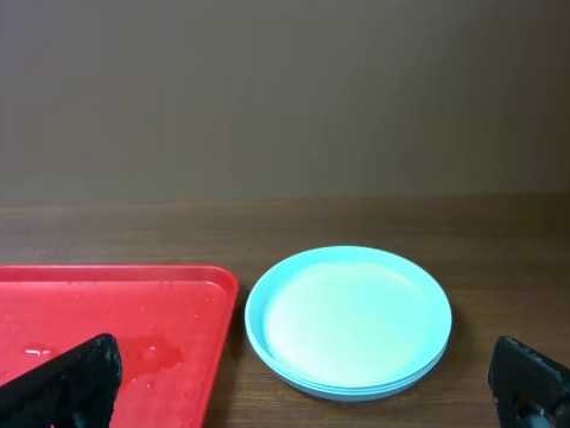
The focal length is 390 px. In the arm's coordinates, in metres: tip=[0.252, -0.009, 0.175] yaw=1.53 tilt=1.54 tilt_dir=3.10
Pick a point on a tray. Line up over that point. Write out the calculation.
Tray: at (14, 314)
Spot straight below the gripper: below the picture
Error right in the picture ≈ -0.298 m
Error up in the picture ≈ 0.229 m
Picture right, in the arm's axes = (cos(yaw), sin(yaw)) = (cos(1.53), sin(1.53)) = (0.041, 0.999)
Picture up, in the arm's axes = (-sin(yaw), cos(yaw)) = (-0.999, 0.041)
Move = error right * picture right + error up * picture up = -0.298 * (0.041, 0.999) + 0.229 * (-0.999, 0.041) = (-0.241, -0.288) m
New position = tip + move = (0.252, -0.009) + (-0.241, -0.288) = (0.011, -0.297) m
Length of the move = sqrt((-0.241)^2 + (-0.288)^2) = 0.376 m
Lined up to begin with (within 0.02 m)? 0.376 >= 0.02, so no
